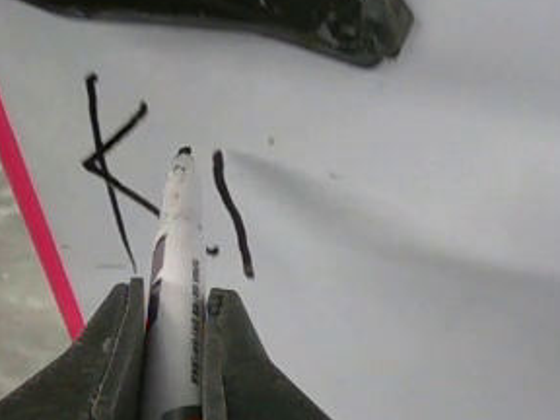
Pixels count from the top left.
> Between the marker @ (172, 224) and the surface at (298, 415), how far is it? Give it in centimeters. No need to be exact.
Estimated: 8 cm.
> Between the surface at (529, 0) and the surface at (358, 90), how far is it? Give it in centimeters. No need to be exact.
Estimated: 4 cm.
> Between the surface at (518, 14) and the surface at (61, 115), how far is it? Give it in centimeters. No need to be exact.
Estimated: 11 cm.
